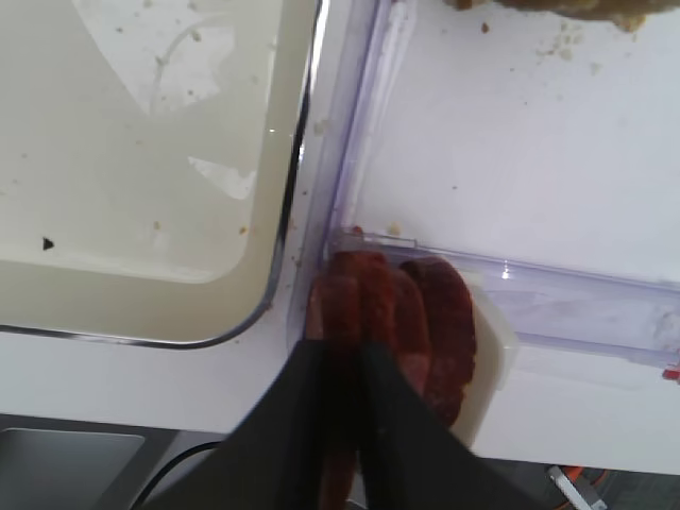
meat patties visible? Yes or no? yes
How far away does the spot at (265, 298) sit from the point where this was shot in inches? 6.5
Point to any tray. (277, 259)
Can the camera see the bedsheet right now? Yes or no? no
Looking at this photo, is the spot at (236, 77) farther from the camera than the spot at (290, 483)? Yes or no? yes
